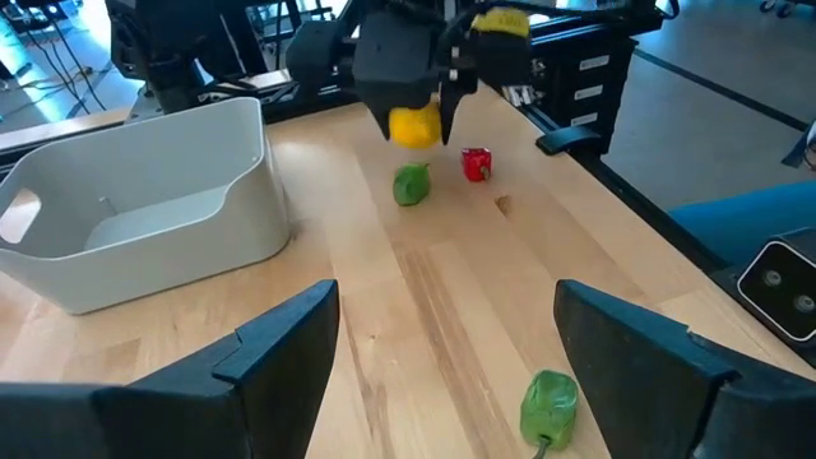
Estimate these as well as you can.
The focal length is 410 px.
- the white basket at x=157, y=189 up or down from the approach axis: down
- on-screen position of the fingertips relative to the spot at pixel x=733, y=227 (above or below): below
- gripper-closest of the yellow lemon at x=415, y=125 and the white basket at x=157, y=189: the yellow lemon
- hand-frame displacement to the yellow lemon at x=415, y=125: left 0.8 cm, up 2.5 cm, forward 23.8 cm
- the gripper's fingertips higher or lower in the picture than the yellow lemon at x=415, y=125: lower
